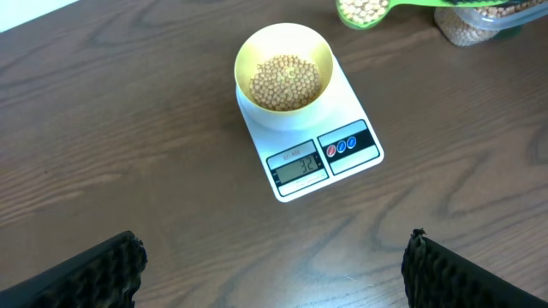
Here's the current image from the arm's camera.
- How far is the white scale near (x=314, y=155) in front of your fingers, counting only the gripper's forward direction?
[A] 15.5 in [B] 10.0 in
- B
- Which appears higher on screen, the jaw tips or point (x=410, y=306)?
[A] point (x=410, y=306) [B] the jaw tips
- B
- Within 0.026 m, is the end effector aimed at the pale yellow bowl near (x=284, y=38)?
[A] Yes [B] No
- B
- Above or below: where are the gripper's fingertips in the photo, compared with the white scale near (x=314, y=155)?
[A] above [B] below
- B
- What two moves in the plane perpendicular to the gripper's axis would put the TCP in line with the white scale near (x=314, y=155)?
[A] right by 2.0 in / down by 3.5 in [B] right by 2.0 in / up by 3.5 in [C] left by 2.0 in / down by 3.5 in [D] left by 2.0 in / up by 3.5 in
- A
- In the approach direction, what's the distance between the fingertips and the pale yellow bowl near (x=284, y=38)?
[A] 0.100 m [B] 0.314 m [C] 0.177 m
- B
